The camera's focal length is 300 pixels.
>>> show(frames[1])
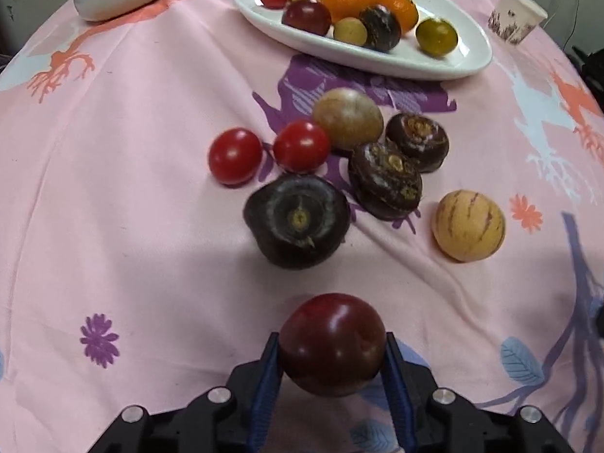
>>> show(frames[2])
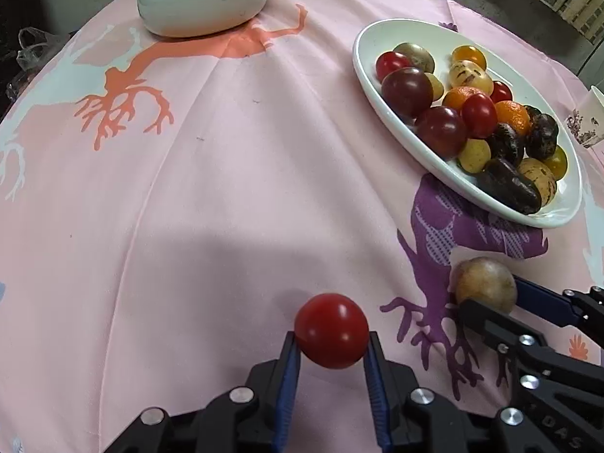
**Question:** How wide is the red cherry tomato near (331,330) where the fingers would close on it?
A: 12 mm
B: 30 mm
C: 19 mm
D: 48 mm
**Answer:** B: 30 mm

